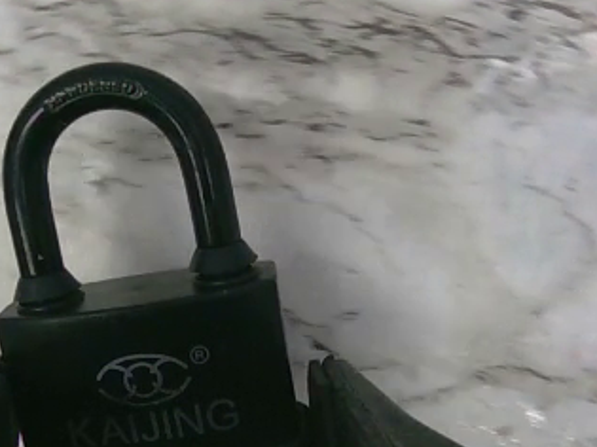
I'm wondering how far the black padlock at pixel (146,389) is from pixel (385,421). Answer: 4.2 cm.
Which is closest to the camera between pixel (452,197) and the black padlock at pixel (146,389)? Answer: The black padlock at pixel (146,389).
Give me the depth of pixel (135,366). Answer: 12.5 cm.
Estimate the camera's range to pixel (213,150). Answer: 13.1 cm.
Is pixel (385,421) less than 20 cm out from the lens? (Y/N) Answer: Y.
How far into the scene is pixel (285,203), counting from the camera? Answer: 16.6 cm.
